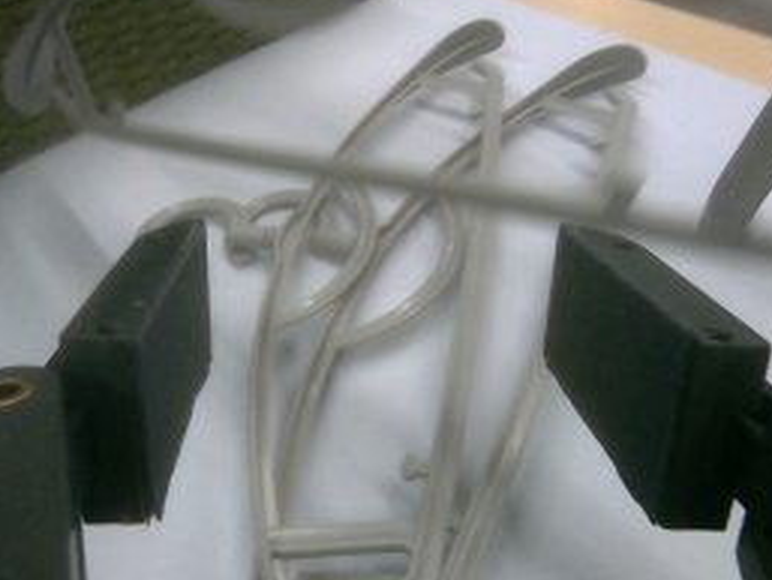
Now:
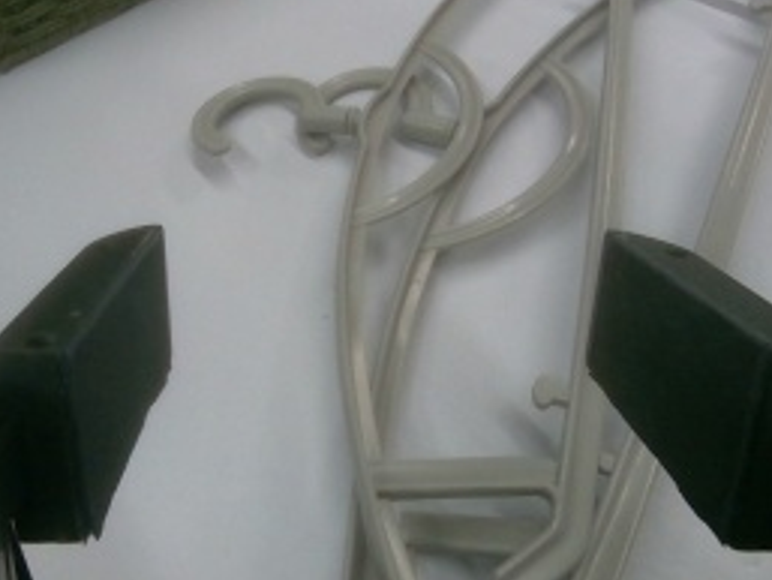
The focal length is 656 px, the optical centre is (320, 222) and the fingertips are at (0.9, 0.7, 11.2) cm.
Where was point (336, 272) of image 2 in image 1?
[251, 370]
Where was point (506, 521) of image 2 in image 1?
[373, 573]
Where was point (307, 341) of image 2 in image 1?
[225, 429]
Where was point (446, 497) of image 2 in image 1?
[326, 555]
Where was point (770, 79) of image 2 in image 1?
[604, 201]
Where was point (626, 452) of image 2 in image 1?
[470, 514]
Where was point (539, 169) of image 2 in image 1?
[424, 275]
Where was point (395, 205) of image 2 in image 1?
[308, 308]
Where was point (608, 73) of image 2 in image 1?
[480, 195]
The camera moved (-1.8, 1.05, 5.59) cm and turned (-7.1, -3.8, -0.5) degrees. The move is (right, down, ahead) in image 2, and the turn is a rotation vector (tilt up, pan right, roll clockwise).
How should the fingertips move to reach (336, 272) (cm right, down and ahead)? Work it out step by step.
In image 1: (251, 370)
Lens distortion: small
Without the rotation = (251, 370) rotated by (7.1, 3.8, 0.5) degrees = (295, 286)
Disparity in x = 295 - 336 = -41 px
Pixels from centre = 295 - 320 = -25 px
Depth = (focal length * move right - pixels from centre * move ahead) / disparity = (656 * (-1.8) - (-25) * 5.59) / (-41) = (-1180.8 - (-139.75)) / (-41) = -1041.05 / (-41) = 25.4 cm
Right of the camera = (x - centre x) * depth / focal length = (336 - 320) * 25.4 / 656 = 0.6 cm
Down from the camera = (y - centre y) * depth / focal length = (272 - 222) * 25.4 / 656 = 1.9 cm
From the fingertips = (right, down, depth) - fingertips = (0.6, 1.9, 25.4) - (0.9, 0.7, 11.2) = (-0.3, 1.2, 14.2) cm
Is that point where the fingertips would close? no
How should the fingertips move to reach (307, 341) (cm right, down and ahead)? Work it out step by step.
In image 1: (225, 429)
Lens distortion: small
Without the rotation = (225, 429) rotated by (7.1, 3.8, 0.5) degrees = (270, 341)
Disparity in x = 270 - 307 = -37 px
Pixels from centre = 270 - 320 = -50 px
Depth = (focal length * move right - pixels from centre * move ahead) / disparity = (656 * (-1.8) - (-50) * 5.59) / (-37) = (-1180.8 - (-279.5)) / (-37) = -901.3 / (-37) = 24.4 cm
Right of the camera = (x - centre x) * depth / focal length = (307 - 320) * 24.4 / 656 = -0.5 cm
Down from the camera = (y - centre y) * depth / focal length = (341 - 222) * 24.4 / 656 = 4.4 cm
From the fingertips = (right, down, depth) - fingertips = (-0.5, 4.4, 24.4) - (0.9, 0.7, 11.2) = (-1.4, 3.7, 13.2) cm
Is that point where the fingertips would close? no
